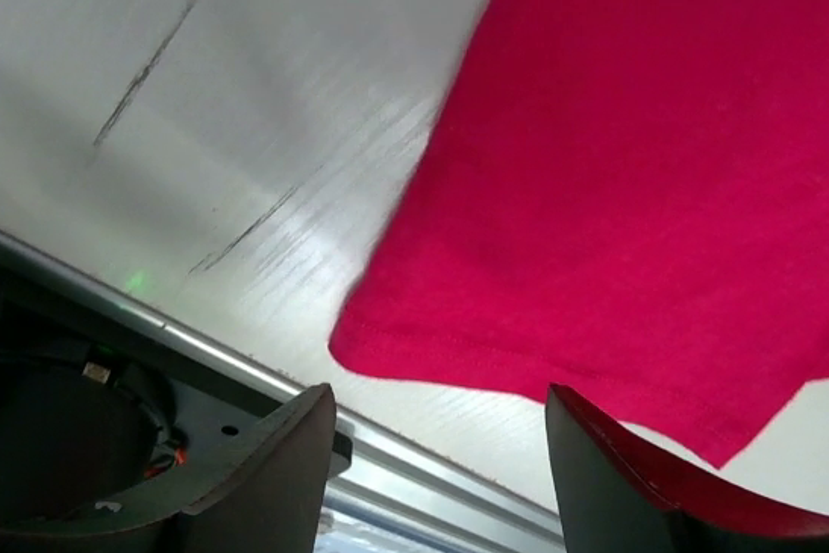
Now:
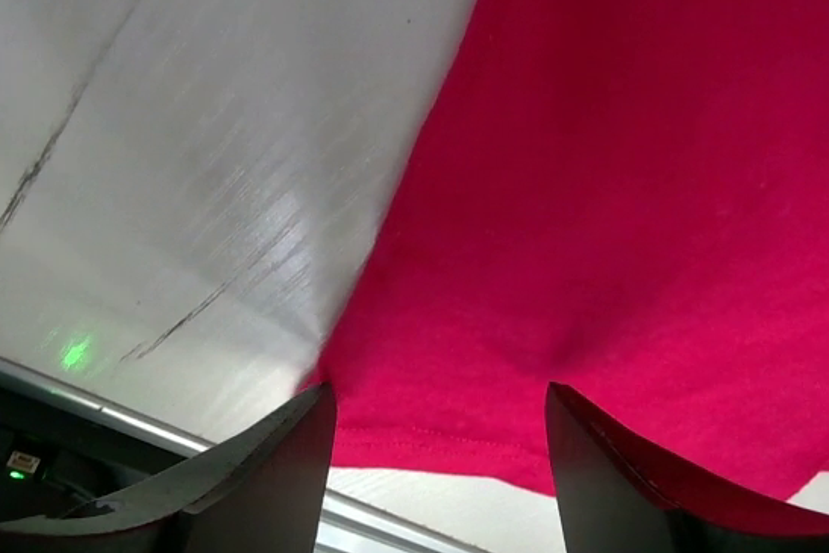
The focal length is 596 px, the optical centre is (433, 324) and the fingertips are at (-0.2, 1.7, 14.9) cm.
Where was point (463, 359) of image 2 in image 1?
[496, 266]
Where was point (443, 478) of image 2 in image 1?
[471, 394]
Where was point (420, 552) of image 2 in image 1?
[443, 490]
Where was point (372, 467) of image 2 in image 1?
[409, 380]
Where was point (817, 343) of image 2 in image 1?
[804, 239]
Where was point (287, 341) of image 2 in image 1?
[337, 252]
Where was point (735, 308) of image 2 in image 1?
[735, 203]
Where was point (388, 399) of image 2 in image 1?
[429, 306]
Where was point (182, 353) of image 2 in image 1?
[243, 266]
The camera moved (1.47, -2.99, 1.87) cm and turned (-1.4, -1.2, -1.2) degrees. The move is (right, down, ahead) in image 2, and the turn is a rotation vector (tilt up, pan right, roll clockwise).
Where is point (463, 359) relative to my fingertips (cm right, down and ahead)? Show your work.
Same point in image 1: (496, 266)
Lens distortion: small
Corrected for the turn = (496, 266) rotated by (1.4, 1.2, 1.2) degrees = (510, 253)
Parallax in y = 253 - 359 = -106 px
Pixels from centre = 253 - 324 = -71 px
Depth = (focal length * move down - pixels from centre * move ahead) / parallax = (596 * (-2.99) - (-71) * 1.87) / (-106) = (-1782.04 - (-132.77)) / (-106) = -1649.27 / (-106) = 15.6 cm
Right of the camera = (x - centre x) * depth / focal length = (463 - 433) * 15.6 / 596 = 0.8 cm
Down from the camera = (y - centre y) * depth / focal length = (359 - 324) * 15.6 / 596 = 0.9 cm
Offset = (right, down, depth) - fingertips = (0.8, 0.9, 15.6) - (-0.2, 1.7, 14.9) = (1.0, -0.8, 0.7) cm
Between the fingers? maybe
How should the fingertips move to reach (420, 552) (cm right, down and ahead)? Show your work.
Same point in image 1: (443, 490)
Lens distortion: small
Corrected for the turn = (443, 490) rotated by (1.4, 1.2, 1.2) degrees = (452, 475)
Parallax in y = 475 - 552 = -77 px
Pixels from centre = 475 - 324 = 151 px
Depth = (focal length * move down - pixels from centre * move ahead) / parallax = (596 * (-2.99) - 151 * 1.87) / (-77) = (-1782.04 - 282.37) / (-77) = -2064.41 / (-77) = 26.8 cm
Right of the camera = (x - centre x) * depth / focal length = (420 - 433) * 26.8 / 596 = -0.6 cm
Down from the camera = (y - centre y) * depth / focal length = (552 - 324) * 26.8 / 596 = 10.3 cm
Offset = (right, down, depth) - fingertips = (-0.6, 10.3, 26.8) - (-0.2, 1.7, 14.9) = (-0.4, 8.6, 11.9) cm
Between the fingers? no
